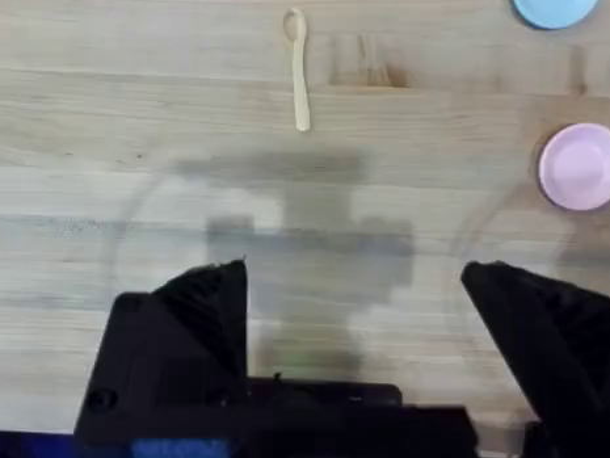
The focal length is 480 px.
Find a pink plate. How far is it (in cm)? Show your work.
Position in the image: (583, 168)
Edge pixels: (583, 124), (583, 210)
Size in the image = 210 - 124 = 86 px
Physical size: about 7.9 cm
Distance = focal length * physical size / size in the image = 480 * 7.9 / 86 = 44.1 cm
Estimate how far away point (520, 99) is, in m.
0.446
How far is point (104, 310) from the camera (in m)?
0.475
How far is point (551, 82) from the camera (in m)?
0.444
